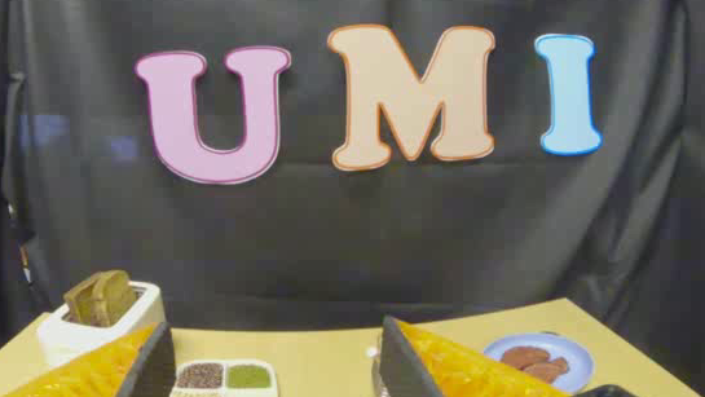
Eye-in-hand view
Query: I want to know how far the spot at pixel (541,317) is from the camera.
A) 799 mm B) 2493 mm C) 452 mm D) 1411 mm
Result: A
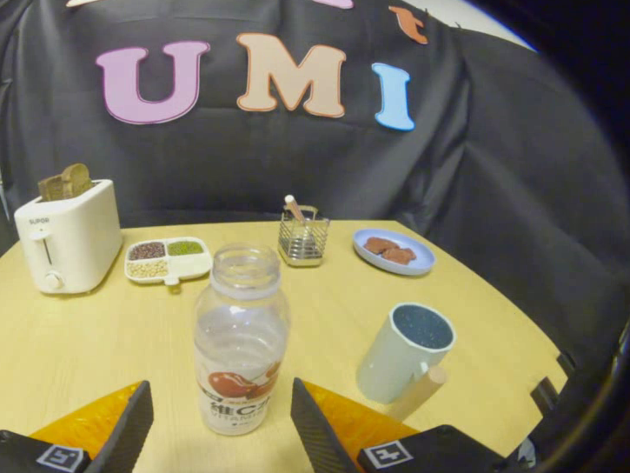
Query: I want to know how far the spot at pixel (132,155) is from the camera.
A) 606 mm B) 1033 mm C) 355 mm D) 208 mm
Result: A
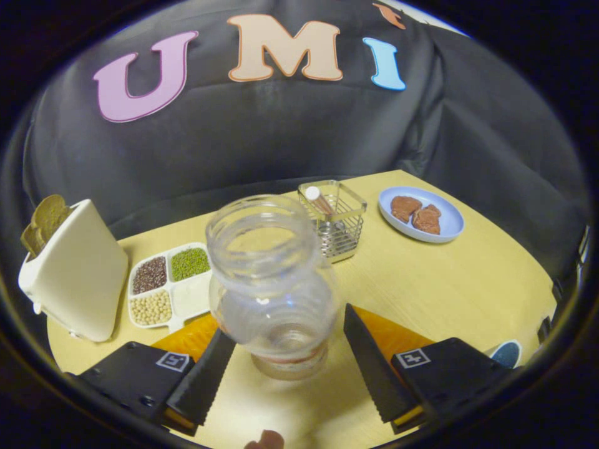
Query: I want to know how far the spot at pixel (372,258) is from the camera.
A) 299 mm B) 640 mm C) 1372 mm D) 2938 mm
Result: A
